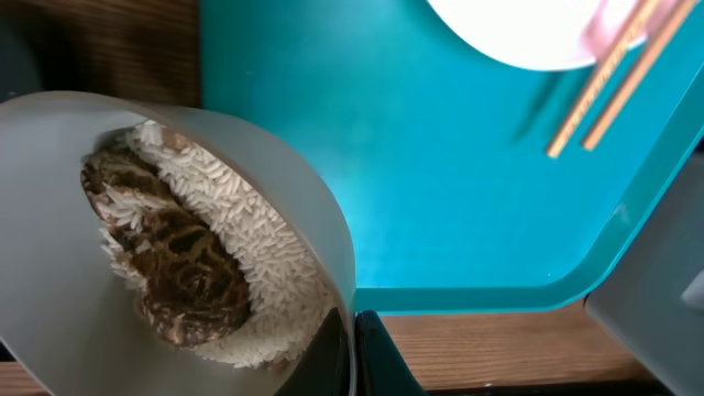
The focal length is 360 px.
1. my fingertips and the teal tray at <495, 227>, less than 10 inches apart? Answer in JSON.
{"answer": true}
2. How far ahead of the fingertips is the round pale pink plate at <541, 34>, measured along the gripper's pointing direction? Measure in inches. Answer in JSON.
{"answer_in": 5.0}
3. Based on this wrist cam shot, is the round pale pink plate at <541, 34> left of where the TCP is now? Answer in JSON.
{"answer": false}
